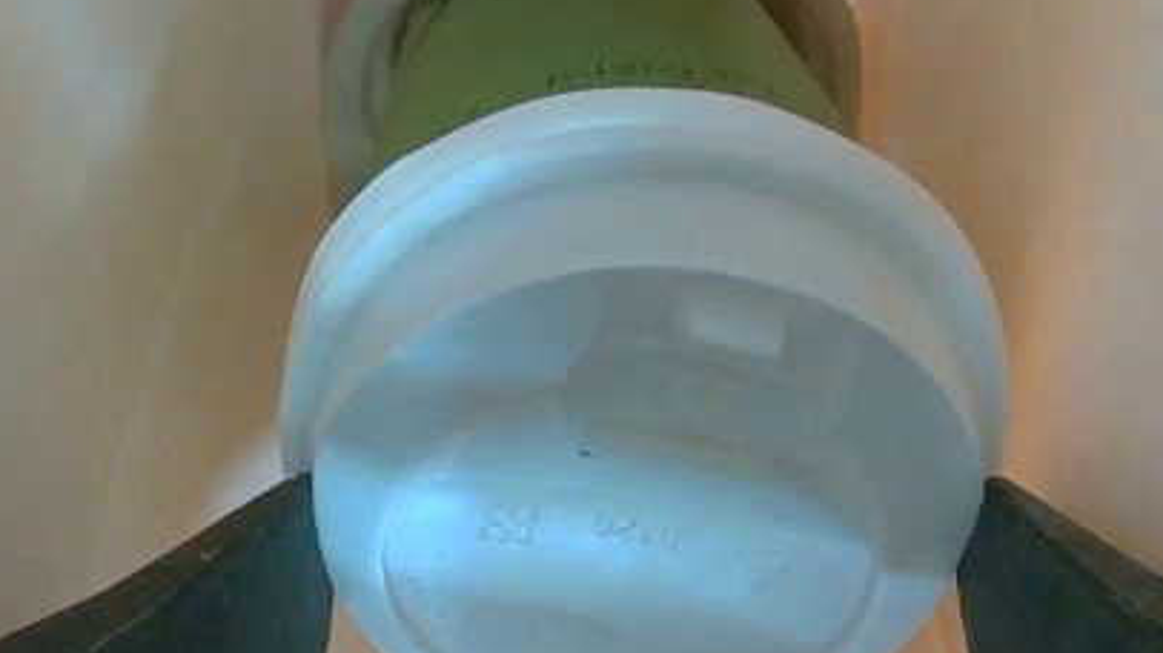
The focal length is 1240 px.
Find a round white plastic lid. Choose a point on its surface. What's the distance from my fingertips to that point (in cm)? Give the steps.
Where the fingertips would meet: at (641, 488), depth ≈ 14.9 cm
Round white plastic lid: at (648, 376), depth ≈ 12.8 cm
Forward = object depth − fingertip depth = 12.8 − 14.9 = -2.1 cm
Right of the fingertips ≈ 0.1 cm
Down from the fingertips ≈ -1.4 cm
Straight-line distance = √(forward² + right² + down²) = √((-2.1)² + 0.1² + (-1.4)²) = 2.5 cm
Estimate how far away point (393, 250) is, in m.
0.131
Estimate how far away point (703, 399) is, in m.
0.129
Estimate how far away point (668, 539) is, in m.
0.139
